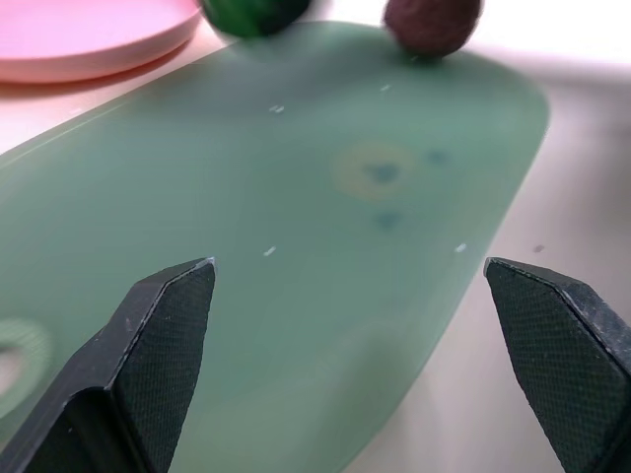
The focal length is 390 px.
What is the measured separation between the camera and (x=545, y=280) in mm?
78

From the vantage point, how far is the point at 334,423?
0.112 metres

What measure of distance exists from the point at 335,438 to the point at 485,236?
0.102m

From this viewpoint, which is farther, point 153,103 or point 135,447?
point 153,103

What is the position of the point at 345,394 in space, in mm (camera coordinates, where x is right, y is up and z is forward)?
(9, -47, 117)

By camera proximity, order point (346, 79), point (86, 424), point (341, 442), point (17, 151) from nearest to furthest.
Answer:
1. point (86, 424)
2. point (341, 442)
3. point (17, 151)
4. point (346, 79)

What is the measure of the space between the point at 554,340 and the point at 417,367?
0.058 m

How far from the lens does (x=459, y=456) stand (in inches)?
4.25

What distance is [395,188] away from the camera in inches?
7.07

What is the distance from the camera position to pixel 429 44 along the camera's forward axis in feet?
0.791

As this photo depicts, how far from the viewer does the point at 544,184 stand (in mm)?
186

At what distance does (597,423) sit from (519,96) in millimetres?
226

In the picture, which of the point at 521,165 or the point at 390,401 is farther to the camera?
the point at 521,165

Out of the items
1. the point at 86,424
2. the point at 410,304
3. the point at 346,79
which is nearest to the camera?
the point at 86,424

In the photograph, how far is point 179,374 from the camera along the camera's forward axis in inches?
3.01

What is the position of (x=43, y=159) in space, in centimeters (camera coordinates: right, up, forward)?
(-13.3, 3.9, 18.8)

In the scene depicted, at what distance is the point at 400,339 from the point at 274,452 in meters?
0.053

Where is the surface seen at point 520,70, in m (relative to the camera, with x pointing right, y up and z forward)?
(0.138, 0.113, 0.261)

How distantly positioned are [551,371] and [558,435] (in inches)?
0.45

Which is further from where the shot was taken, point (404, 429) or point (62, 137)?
point (62, 137)

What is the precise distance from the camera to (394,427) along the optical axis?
0.113 metres

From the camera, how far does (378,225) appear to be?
16.4 cm

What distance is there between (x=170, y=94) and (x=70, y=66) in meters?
0.057
